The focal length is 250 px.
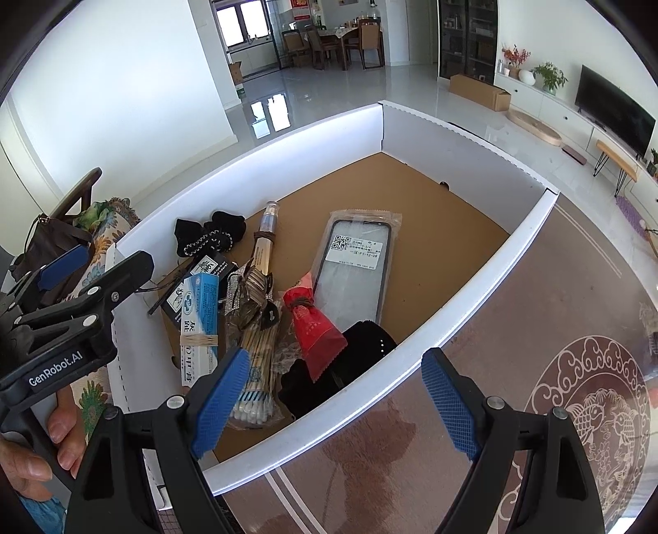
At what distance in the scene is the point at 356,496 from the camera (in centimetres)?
18.0

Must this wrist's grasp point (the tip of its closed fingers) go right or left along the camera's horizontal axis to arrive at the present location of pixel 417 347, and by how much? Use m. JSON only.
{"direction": "right", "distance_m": 0.053}

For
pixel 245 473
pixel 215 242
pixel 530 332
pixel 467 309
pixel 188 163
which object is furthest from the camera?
pixel 188 163

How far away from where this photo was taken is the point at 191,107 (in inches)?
49.78

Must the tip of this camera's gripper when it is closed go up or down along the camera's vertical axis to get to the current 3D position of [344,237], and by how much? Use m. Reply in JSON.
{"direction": "up", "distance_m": 0.094}

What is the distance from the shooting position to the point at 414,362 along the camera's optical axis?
0.496 ft

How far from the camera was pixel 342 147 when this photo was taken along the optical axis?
36.3 cm

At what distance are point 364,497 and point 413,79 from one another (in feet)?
12.062

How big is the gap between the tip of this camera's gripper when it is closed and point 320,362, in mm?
81

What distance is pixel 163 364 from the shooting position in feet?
0.752

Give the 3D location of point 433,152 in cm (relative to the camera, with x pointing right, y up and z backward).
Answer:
(14.9, 19.4, -32.3)

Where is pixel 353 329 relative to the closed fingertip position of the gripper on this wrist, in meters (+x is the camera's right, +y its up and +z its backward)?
(0.016, -0.005, -0.093)

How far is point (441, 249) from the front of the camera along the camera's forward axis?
30.0 centimetres

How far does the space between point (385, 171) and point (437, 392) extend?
14.78 inches

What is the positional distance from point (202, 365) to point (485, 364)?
28.9cm

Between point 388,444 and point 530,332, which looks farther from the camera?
point 530,332

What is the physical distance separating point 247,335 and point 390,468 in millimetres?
196

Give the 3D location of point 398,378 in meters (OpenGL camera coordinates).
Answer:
(0.041, -0.060, -0.148)

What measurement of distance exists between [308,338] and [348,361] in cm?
3.9

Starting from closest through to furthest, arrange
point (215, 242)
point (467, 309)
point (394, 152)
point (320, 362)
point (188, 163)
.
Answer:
point (467, 309) → point (320, 362) → point (215, 242) → point (394, 152) → point (188, 163)

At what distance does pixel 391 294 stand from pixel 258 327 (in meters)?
0.148

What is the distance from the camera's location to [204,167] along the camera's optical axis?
1.615 m

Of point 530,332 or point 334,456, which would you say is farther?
point 530,332

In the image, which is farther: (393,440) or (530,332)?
(530,332)

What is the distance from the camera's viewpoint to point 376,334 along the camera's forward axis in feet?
0.723

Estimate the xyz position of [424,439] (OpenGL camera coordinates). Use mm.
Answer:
(88, -153, -201)

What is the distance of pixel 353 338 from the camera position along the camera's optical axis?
21.8cm
